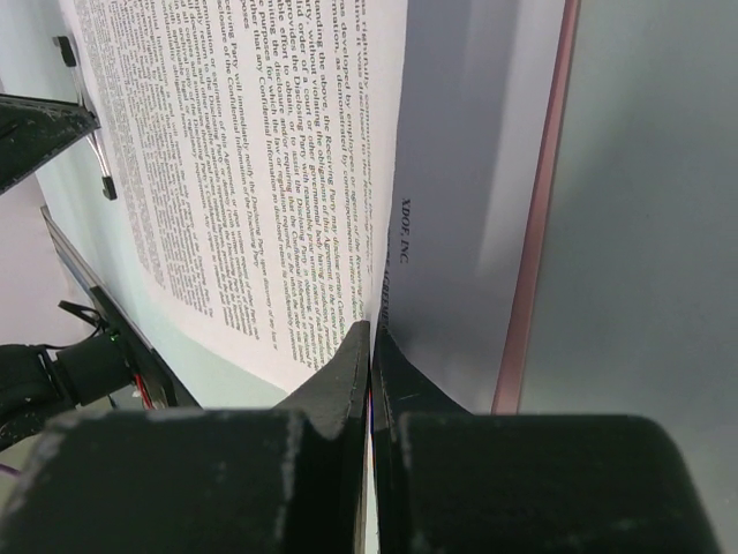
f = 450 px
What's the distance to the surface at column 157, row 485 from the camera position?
about 3.1 cm

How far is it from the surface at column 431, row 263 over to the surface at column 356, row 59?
about 5.2 cm

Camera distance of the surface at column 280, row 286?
about 17.1 cm

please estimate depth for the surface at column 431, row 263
about 11.0 cm

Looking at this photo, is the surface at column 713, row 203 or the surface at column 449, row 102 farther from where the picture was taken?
the surface at column 449, row 102

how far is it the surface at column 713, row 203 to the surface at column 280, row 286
about 13.6 cm

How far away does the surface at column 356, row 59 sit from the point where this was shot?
about 10.7 cm

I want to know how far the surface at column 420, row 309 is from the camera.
about 11.9 cm

